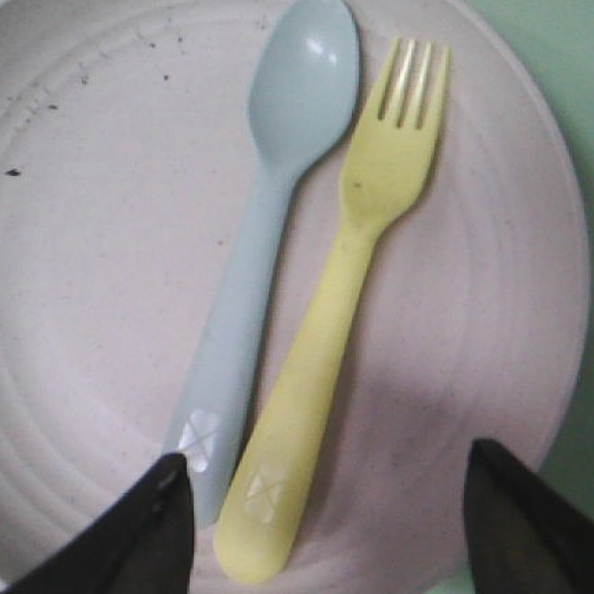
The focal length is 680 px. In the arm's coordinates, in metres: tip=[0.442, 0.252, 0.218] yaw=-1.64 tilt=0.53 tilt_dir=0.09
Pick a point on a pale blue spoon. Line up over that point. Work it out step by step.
Pale blue spoon: at (303, 93)
Where the gripper would land: (366, 467)
Gap right in the picture ≈ -0.015 m
Gap up in the picture ≈ 0.109 m
Picture right, in the arm's axes = (cos(yaw), sin(yaw)) = (cos(-1.64), sin(-1.64)) = (-0.069, -0.998)
Picture up, in the arm's axes = (-sin(yaw), cos(yaw)) = (0.998, -0.069)
Move = gap right * picture right + gap up * picture up = -0.015 * (-0.069, -0.998) + 0.109 * (0.998, -0.069) = (0.110, 0.007) m
New position = tip + move = (0.442, 0.252) + (0.110, 0.007) = (0.552, 0.259) m
Length of the move = sqrt(0.110^2 + 0.007^2) = 0.110 m
Lined up to begin with (within 0.02 m)? 0.110 >= 0.02, so no
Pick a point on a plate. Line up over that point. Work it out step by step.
Plate: at (69, 165)
Where the gripper would land: (366, 467)
Gap right in the picture ≈ -0.088 m
Gap up in the picture ≈ 0.093 m
Picture right, in the arm's axes = (cos(yaw), sin(yaw)) = (cos(-1.64), sin(-1.64)) = (-0.069, -0.998)
Picture up, in the arm's axes = (-sin(yaw), cos(yaw)) = (0.998, -0.069)
Move = gap right * picture right + gap up * picture up = -0.088 * (-0.069, -0.998) + 0.093 * (0.998, -0.069) = (0.099, 0.081) m
New position = tip + move = (0.442, 0.252) + (0.099, 0.081) = (0.541, 0.333) m
Length of the move = sqrt(0.099^2 + 0.081^2) = 0.128 m
Lined up to begin with (within 0.02 m)? 0.128 >= 0.02, so no
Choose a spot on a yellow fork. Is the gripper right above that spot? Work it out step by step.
Yellow fork: at (392, 147)
Where the gripper would land: (366, 467)
Gap right in the picture ≈ 0.011 m
Gap up in the picture ≈ 0.093 m
Picture right, in the arm's axes = (cos(yaw), sin(yaw)) = (cos(-1.64), sin(-1.64)) = (-0.069, -0.998)
Picture up, in the arm's axes = (-sin(yaw), cos(yaw)) = (0.998, -0.069)
Move = gap right * picture right + gap up * picture up = 0.011 * (-0.069, -0.998) + 0.093 * (0.998, -0.069) = (0.092, -0.017) m
New position = tip + move = (0.442, 0.252) + (0.092, -0.017) = (0.534, 0.235) m
Length of the move = sqrt(0.092^2 + (-0.017)^2) = 0.094 m
Lined up (within 0.02 m)? 0.094 >= 0.02, so no
